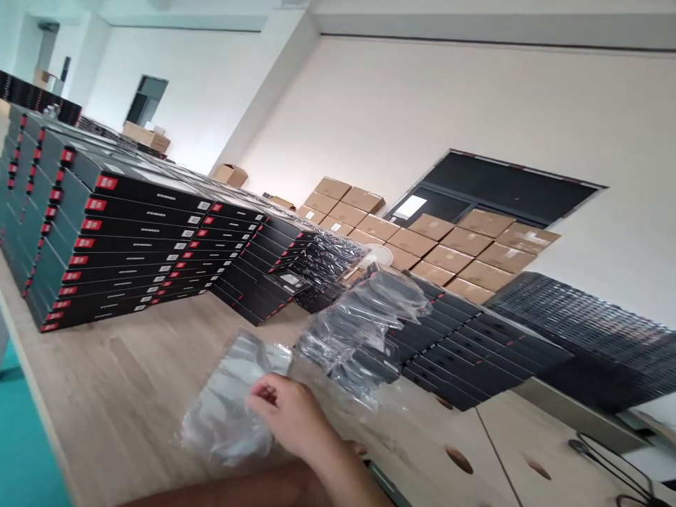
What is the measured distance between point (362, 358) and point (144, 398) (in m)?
0.394

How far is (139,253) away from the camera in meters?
0.261

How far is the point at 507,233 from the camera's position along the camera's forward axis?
232.8 centimetres

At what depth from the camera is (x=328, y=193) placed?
8.123ft

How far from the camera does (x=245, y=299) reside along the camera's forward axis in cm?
55.0

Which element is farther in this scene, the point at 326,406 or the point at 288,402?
the point at 326,406

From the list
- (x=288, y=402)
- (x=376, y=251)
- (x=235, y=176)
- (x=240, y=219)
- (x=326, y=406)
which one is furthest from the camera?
(x=235, y=176)

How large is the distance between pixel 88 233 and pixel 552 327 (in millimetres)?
3250

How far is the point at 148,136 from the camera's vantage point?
287.0 centimetres

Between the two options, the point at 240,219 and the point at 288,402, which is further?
the point at 240,219

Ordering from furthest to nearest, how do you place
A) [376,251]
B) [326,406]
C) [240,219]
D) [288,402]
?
1. [376,251]
2. [326,406]
3. [240,219]
4. [288,402]

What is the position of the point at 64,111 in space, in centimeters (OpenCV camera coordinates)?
(-230.4, -164.4, 128.9)

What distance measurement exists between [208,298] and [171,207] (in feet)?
1.288

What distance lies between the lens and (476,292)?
242.3 cm

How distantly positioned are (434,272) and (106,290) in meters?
2.499

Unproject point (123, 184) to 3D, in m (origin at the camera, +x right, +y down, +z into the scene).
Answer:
(-0.231, -0.101, 0.187)

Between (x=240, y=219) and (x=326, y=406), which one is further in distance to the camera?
(x=326, y=406)

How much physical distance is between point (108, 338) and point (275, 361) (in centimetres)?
32.5

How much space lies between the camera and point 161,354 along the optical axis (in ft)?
1.056

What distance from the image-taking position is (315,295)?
2.648 ft

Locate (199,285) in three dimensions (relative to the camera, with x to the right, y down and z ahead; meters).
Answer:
(-0.337, 0.108, 0.484)

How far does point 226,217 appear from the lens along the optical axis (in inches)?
15.14

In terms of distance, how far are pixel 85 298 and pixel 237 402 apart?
0.322 metres
